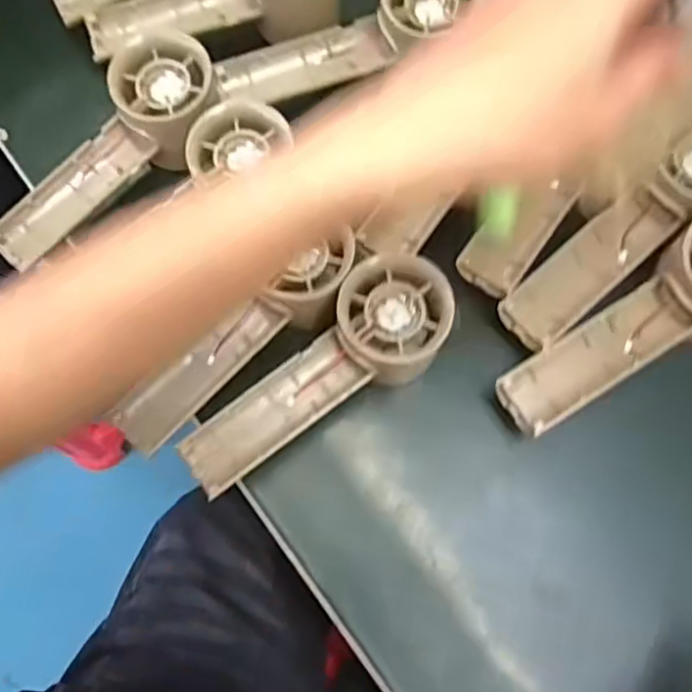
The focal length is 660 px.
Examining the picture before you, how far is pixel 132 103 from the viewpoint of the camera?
14.51 inches

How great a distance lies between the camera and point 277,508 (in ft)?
1.170

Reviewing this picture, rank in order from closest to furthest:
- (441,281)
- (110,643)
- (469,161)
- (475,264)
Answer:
1. (469,161)
2. (441,281)
3. (475,264)
4. (110,643)

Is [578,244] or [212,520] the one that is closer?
[578,244]

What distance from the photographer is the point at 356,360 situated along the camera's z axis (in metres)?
0.338

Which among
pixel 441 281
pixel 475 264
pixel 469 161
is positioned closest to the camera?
pixel 469 161

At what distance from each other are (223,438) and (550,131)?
0.214 meters

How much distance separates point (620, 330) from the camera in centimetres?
35.3

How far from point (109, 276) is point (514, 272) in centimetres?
21.4

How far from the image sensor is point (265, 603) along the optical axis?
506 millimetres

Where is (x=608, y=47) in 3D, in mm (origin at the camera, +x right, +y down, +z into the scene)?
(79, -90, 208)

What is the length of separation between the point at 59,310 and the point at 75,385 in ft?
0.127

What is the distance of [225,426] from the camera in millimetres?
341

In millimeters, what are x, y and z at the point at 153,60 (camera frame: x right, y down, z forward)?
(-109, -160, 376)

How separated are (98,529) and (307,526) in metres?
0.933

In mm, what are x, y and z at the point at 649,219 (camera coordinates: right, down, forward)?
(163, -67, 366)

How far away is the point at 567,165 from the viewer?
0.748 feet

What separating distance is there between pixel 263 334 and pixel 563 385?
6.31 inches

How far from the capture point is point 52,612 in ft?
3.648

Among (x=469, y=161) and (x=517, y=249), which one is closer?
(x=469, y=161)

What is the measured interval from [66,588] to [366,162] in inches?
44.86

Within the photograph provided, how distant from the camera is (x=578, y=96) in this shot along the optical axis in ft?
0.696

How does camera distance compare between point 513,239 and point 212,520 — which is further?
point 212,520
